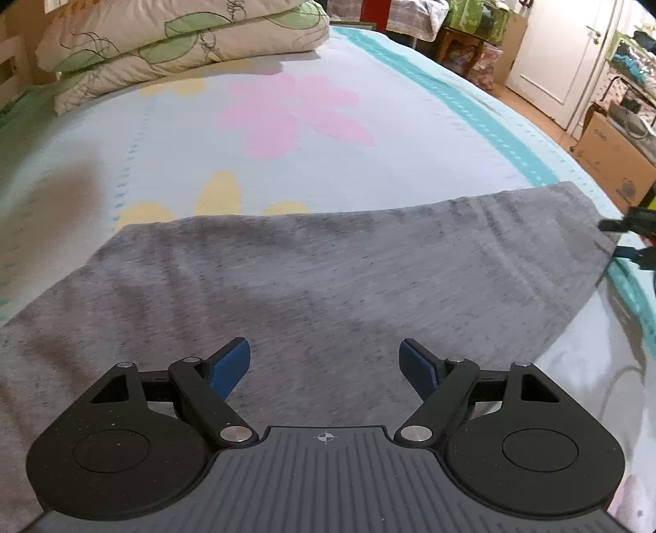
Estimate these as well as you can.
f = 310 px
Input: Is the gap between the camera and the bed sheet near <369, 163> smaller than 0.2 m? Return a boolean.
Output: false
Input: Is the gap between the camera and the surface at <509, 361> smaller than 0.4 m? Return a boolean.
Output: true
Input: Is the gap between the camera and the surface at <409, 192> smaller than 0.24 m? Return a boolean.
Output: false
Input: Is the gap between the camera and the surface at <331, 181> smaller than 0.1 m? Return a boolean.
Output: false
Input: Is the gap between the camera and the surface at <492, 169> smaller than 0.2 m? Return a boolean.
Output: false
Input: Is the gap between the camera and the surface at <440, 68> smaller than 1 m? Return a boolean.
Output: true
